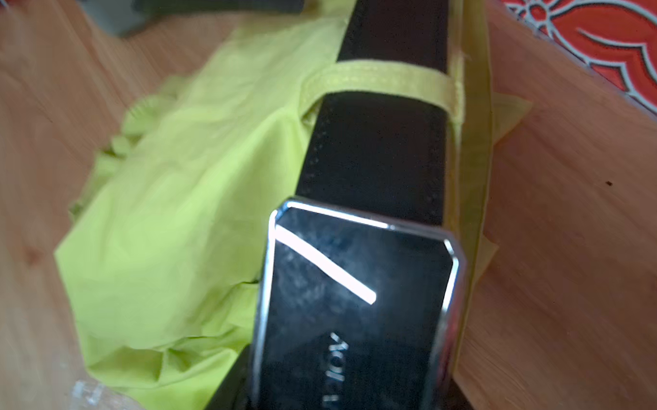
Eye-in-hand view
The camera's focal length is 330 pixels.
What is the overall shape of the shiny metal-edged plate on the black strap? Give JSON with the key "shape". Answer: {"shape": "rectangle with cut corners"}
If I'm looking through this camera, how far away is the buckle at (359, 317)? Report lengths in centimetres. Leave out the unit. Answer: 6.7
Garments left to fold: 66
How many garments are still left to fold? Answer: 66 garments
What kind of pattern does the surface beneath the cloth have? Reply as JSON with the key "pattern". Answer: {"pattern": "wood grain"}
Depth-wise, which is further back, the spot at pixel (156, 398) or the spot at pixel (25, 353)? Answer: spot at pixel (25, 353)
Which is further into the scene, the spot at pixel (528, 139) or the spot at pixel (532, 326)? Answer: spot at pixel (528, 139)
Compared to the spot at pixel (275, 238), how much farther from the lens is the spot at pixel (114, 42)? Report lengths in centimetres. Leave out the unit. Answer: 34.1
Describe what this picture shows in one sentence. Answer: A black strap with a shiny rectangular plate runs through a loop on a crumpled yellow-green piece of fabric lying on a wooden surface.
